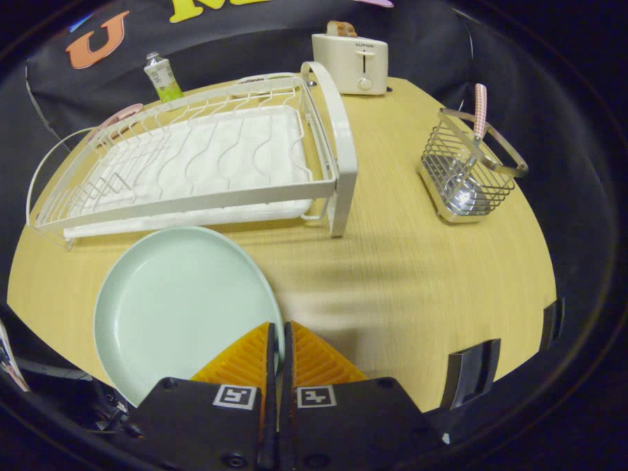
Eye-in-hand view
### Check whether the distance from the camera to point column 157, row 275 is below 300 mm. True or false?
true

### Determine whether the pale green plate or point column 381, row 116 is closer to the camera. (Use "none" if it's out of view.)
the pale green plate

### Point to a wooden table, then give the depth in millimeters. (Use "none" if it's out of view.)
column 402, row 273, 191 mm

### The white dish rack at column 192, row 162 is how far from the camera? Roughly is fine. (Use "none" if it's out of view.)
254 mm

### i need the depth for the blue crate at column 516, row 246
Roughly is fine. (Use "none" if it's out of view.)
none

